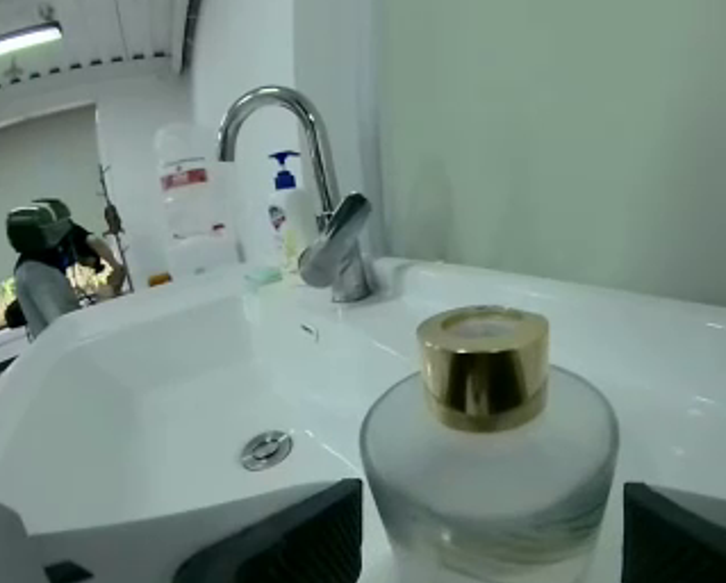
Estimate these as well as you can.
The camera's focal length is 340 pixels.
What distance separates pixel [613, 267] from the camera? Maybe 29.7 centimetres.
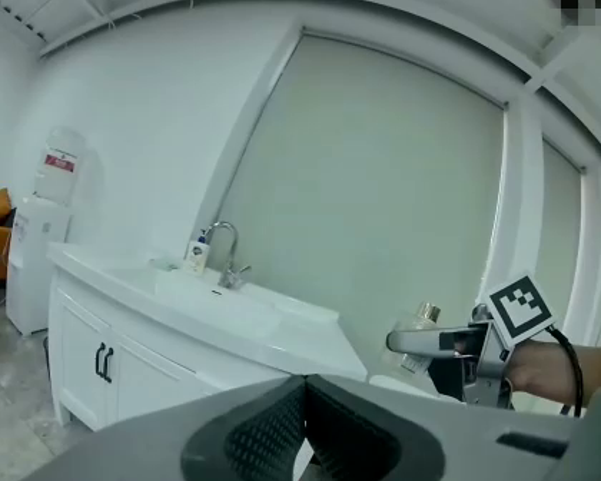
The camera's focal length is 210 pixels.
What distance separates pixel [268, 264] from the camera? Maybe 109.3 centimetres.
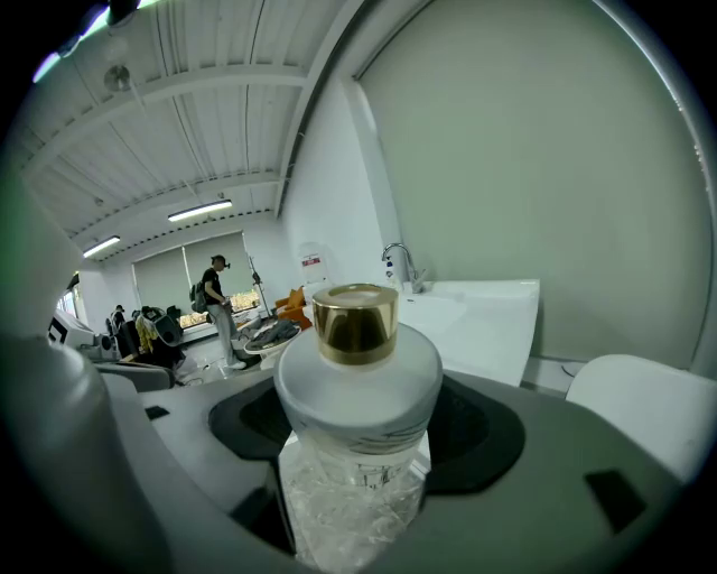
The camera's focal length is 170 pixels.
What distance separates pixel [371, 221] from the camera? Maybe 106.4 centimetres.
